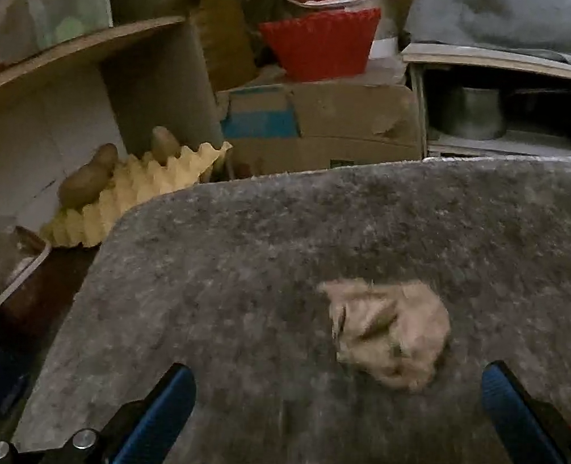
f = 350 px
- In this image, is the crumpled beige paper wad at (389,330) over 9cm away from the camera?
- Yes
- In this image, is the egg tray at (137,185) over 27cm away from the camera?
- Yes
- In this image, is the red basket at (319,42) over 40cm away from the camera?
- Yes
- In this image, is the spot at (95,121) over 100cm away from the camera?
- No
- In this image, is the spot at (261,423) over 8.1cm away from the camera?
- Yes
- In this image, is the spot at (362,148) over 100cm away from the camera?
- No
